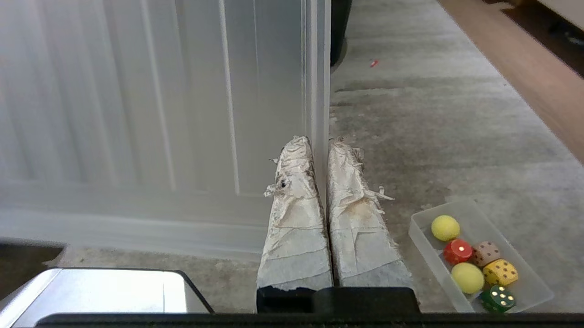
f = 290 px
Prompt: Please report the distance between the lens and the red die at (x=457, y=249). Report lengths in inches.
Response: 27.2 inches

Prompt: Hey, how wide's the yellow die at (x=499, y=271) (inches)?
Response: 2.6 inches

Prompt: Estimate the distance that separates the red die at (x=457, y=249) and the yellow die at (x=499, y=271). Report lengths in inches.
Response: 3.6 inches

